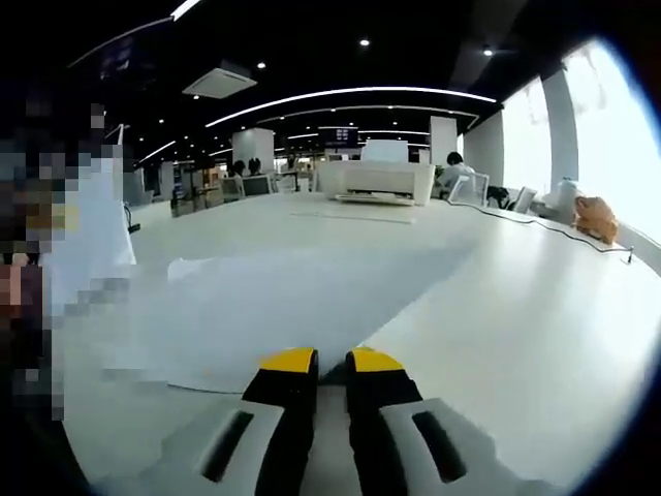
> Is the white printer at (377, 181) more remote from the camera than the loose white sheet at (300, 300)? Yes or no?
yes
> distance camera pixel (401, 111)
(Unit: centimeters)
Around 453.3 cm.
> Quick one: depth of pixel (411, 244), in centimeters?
Pixel (411, 244) sits about 31.3 cm away.
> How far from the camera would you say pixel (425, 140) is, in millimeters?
Roughly 5103 mm from the viewpoint.
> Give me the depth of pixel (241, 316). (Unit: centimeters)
Looks like 15.2 cm.
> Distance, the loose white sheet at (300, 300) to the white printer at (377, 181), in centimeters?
Looks like 66.8 cm.
